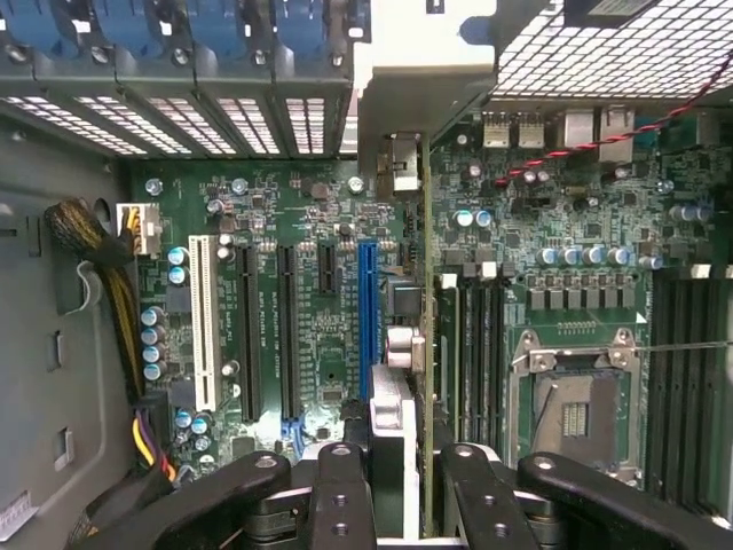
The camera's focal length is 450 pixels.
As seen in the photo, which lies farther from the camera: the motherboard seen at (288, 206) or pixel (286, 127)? the motherboard seen at (288, 206)
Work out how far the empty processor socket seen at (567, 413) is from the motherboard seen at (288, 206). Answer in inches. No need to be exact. 7 in
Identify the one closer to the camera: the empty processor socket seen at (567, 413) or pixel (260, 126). pixel (260, 126)
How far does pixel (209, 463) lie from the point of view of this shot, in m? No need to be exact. 0.23 m
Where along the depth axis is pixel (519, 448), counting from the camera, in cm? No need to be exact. 25 cm
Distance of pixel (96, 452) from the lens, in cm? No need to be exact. 20 cm
